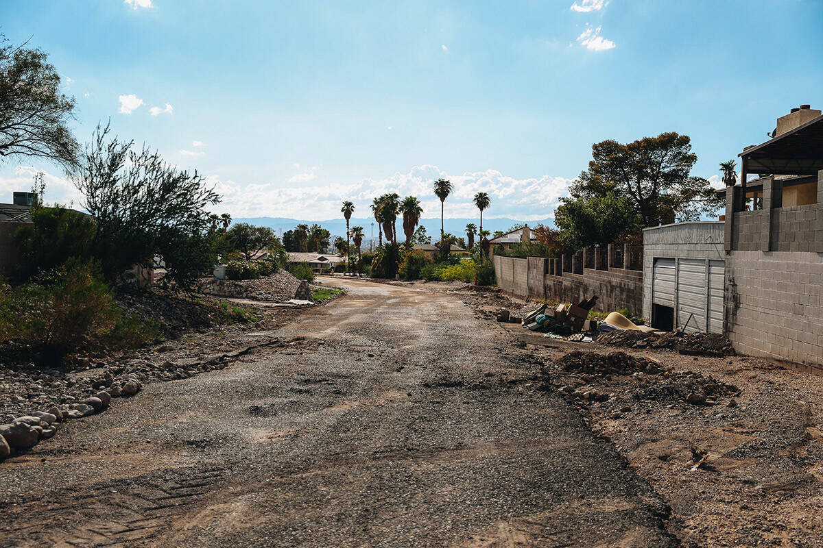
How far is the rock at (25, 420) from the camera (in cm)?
666.8
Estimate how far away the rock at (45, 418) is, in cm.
703.9
